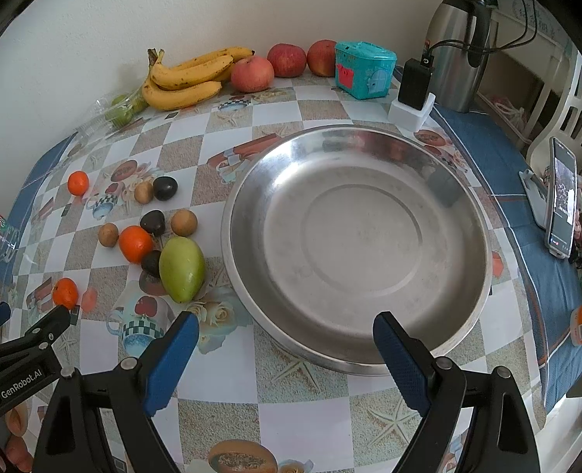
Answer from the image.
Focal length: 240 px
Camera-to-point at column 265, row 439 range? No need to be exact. 127 millimeters
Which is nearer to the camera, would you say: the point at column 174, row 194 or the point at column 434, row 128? the point at column 174, row 194
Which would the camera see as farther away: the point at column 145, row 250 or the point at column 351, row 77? the point at column 351, row 77
